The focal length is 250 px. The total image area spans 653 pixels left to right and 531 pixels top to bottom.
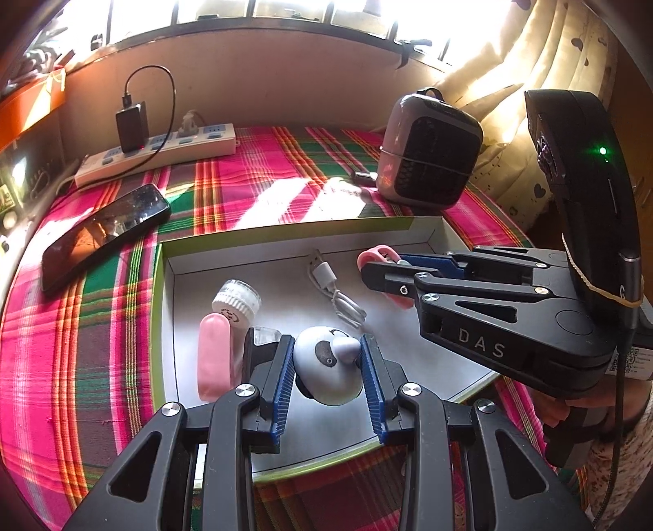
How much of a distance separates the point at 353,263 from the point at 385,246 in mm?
43

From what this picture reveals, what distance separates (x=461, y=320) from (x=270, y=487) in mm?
126

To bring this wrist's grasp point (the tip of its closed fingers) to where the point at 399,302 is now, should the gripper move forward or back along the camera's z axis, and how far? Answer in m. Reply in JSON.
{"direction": "forward", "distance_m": 0.031}

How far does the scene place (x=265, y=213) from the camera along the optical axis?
229 mm

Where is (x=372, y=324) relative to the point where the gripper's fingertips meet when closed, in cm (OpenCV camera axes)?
(3.2, -0.2, 4.3)

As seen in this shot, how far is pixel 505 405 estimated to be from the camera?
0.481 feet

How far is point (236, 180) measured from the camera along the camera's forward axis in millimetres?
258

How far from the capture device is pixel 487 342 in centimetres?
7.1

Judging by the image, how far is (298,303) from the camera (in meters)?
0.173

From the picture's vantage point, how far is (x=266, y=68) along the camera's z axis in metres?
0.321

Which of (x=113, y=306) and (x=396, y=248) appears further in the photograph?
(x=396, y=248)

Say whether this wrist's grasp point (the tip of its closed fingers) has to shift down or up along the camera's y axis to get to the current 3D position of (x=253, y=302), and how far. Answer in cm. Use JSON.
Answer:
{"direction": "up", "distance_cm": 2.0}

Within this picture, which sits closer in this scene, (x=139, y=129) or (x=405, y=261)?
(x=405, y=261)

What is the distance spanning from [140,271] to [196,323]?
0.075 meters

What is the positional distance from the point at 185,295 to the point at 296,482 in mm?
140

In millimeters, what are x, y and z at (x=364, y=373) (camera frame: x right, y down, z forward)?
(16, 41, 101)

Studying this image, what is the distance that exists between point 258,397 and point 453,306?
77 millimetres

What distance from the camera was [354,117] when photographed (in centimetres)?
44.2

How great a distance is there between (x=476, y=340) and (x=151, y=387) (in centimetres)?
13.6

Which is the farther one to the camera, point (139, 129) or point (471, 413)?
point (139, 129)

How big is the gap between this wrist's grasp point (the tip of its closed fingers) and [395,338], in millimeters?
64

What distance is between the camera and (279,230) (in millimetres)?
171

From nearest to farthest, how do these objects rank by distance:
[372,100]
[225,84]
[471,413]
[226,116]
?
1. [471,413]
2. [225,84]
3. [226,116]
4. [372,100]

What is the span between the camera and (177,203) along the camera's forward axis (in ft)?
0.717

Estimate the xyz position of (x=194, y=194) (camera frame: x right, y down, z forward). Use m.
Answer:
(-0.139, -0.087, 0.229)

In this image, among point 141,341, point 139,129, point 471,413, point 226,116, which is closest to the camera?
point 471,413

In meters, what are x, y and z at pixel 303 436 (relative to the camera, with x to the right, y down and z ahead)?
(-0.012, 0.087, 0.119)
